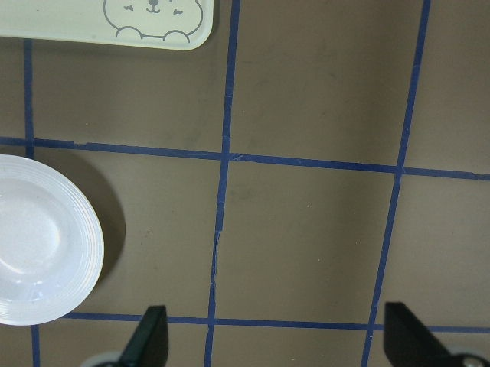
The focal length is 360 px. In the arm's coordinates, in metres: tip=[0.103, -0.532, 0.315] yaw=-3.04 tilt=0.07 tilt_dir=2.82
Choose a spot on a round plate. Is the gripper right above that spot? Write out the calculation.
Round plate: at (51, 241)
Where the gripper would land: (239, 193)
Gap right in the image ≈ -0.251 m
Gap up in the image ≈ -0.056 m
Image right, in the arm's axes = (cos(yaw), sin(yaw)) = (cos(-3.04), sin(-3.04)) = (-0.995, -0.101)
Image up, in the arm's axes = (-sin(yaw), cos(yaw)) = (0.101, -0.995)
Move = gap right * image right + gap up * image up = -0.251 * (-0.995, -0.101) + (-0.056) * (0.101, -0.995) = (0.244, 0.081) m
New position = tip + move = (0.103, -0.532) + (0.244, 0.081) = (0.347, -0.451) m
Distance to move = sqrt(0.244^2 + 0.081^2) = 0.257 m
Lined up (within 0.02 m)? 0.257 >= 0.02, so no
